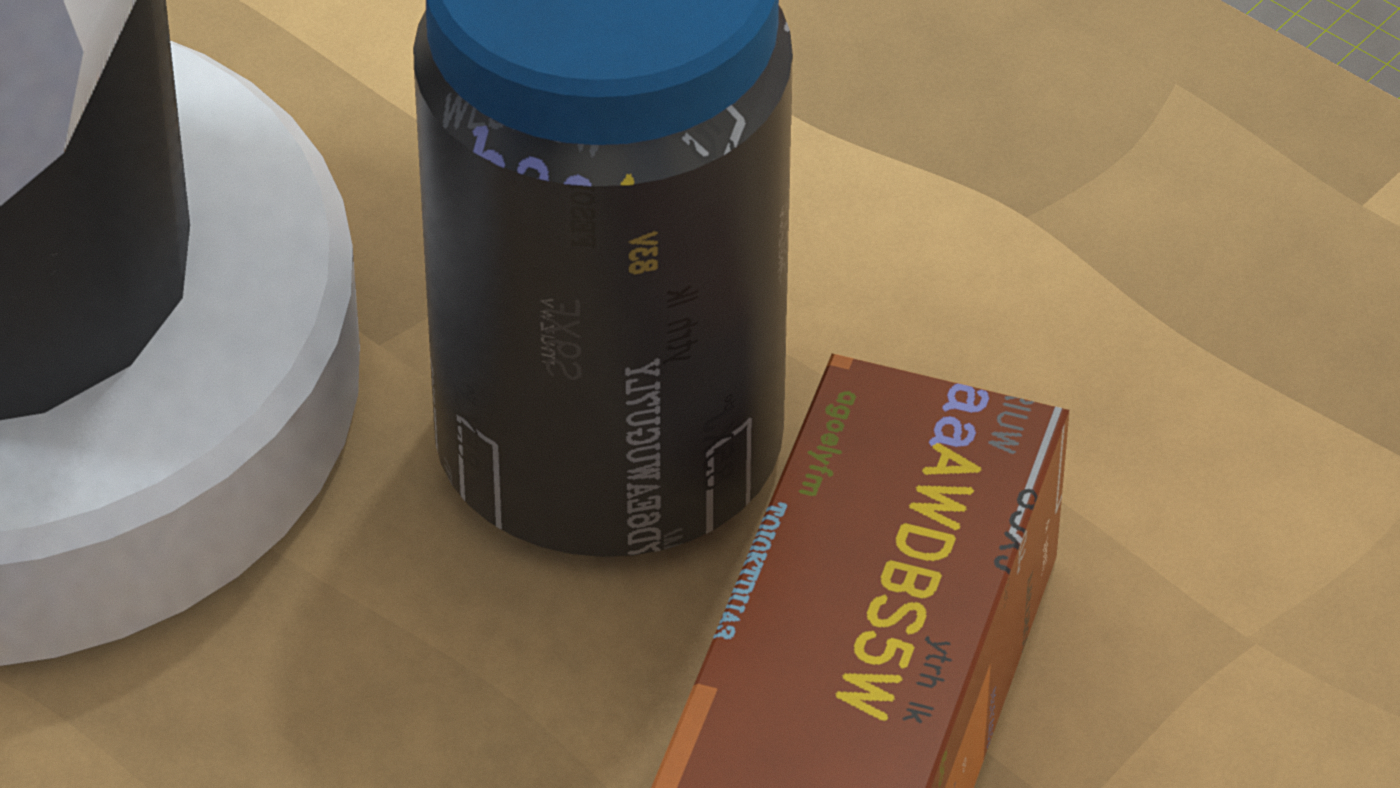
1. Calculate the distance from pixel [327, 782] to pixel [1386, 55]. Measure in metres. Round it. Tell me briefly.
Straight line: 1.17 m.
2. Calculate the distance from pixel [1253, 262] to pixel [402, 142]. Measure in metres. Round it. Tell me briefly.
Straight line: 0.17 m.
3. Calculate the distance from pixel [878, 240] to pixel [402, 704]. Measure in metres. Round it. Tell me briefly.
Straight line: 0.14 m.
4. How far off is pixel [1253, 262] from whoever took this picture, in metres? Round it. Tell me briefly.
Estimated at 0.93 m.
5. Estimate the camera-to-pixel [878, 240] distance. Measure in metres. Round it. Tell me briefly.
0.93 m from the camera.
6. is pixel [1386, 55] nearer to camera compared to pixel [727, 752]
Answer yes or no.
no
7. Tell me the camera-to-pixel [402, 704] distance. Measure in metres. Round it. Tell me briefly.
Approximately 0.85 m.
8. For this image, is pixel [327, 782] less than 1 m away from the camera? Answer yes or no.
yes
